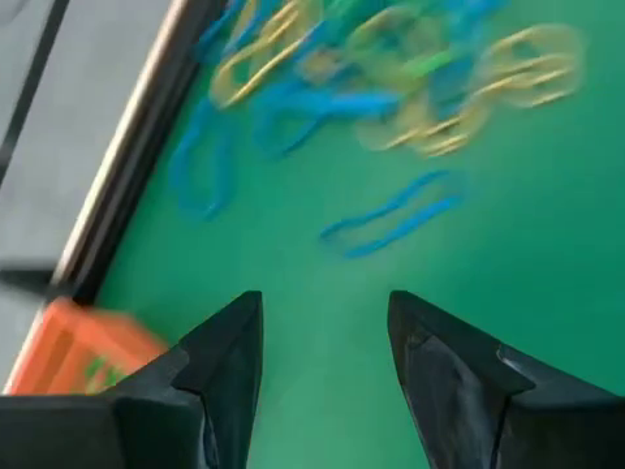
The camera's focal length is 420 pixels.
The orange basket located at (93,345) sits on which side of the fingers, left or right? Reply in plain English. My answer: left.
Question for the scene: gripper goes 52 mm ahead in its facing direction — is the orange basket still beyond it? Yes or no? Yes.
